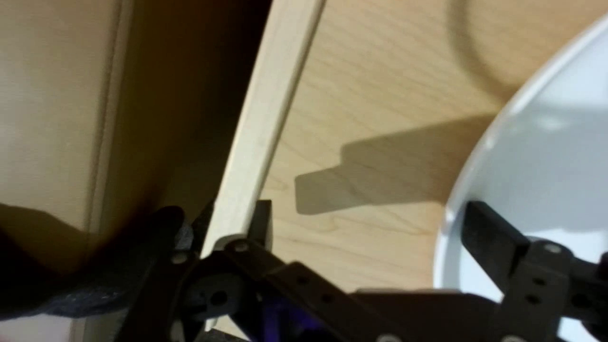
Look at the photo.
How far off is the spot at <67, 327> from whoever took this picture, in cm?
About 27.9 cm from the camera.
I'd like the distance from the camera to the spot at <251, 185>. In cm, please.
I'd say 16.7 cm.
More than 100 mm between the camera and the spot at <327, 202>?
yes
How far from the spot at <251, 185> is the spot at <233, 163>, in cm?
roughly 1.4 cm
